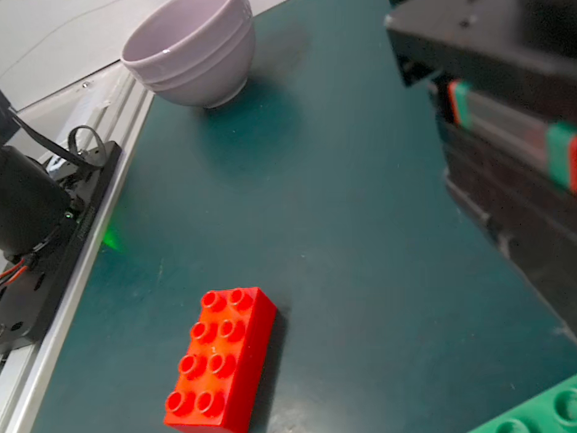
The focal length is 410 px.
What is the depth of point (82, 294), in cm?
29.8
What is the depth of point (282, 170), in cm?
29.2
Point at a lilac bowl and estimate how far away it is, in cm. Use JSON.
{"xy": [193, 41], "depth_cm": 31.7}
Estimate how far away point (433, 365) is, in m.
0.18
